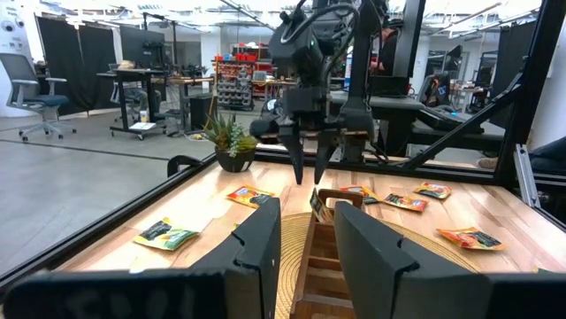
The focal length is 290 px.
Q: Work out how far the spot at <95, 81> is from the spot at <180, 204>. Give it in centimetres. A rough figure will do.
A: about 460cm
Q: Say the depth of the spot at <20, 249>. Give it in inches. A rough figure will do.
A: about 60in
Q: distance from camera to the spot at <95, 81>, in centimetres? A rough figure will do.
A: about 420cm
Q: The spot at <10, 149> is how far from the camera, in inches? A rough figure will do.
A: about 112in
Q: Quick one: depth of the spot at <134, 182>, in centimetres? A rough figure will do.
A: about 223cm
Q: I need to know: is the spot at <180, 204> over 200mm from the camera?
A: yes
